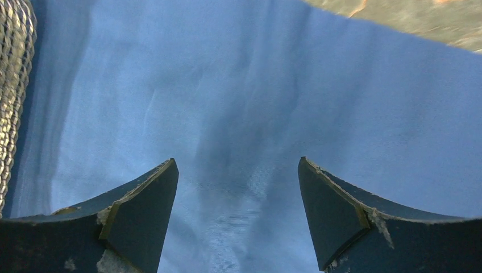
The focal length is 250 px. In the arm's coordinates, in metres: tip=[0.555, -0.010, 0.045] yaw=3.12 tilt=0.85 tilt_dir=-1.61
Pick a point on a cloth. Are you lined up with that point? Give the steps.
Cloth: pixel (231, 85)
Where the gripper would land if lowered straight down: (236, 158)
Error right in the picture ≈ -0.004 m
Error up in the picture ≈ 0.052 m
Picture right, in the arm's axes = (cos(yaw), sin(yaw)) = (cos(3.12), sin(3.12)) = (-1.000, 0.022)
Picture up, in the arm's axes = (-sin(yaw), cos(yaw)) = (-0.022, -1.000)
Move = error right × picture right + error up × picture up = -0.004 × (-1.000, 0.022) + 0.052 × (-0.022, -1.000) = (0.003, -0.052) m
New position = tip + move = (0.555, -0.010) + (0.003, -0.052) = (0.558, -0.062) m
Distance to move = √(0.003² + (-0.052)²) = 0.052 m
Lined up (within 0.02 m)? 0.052 ≥ 0.02, so no
